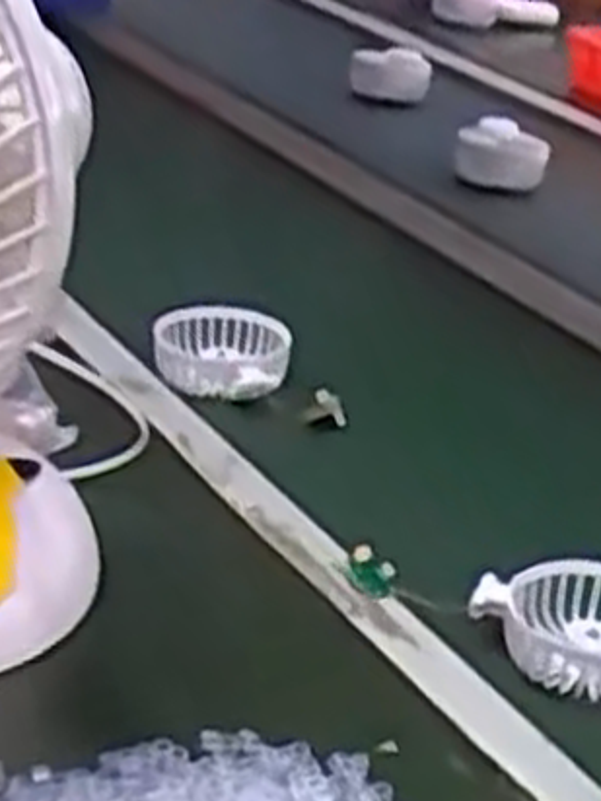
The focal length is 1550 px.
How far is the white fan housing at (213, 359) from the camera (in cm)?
102.7
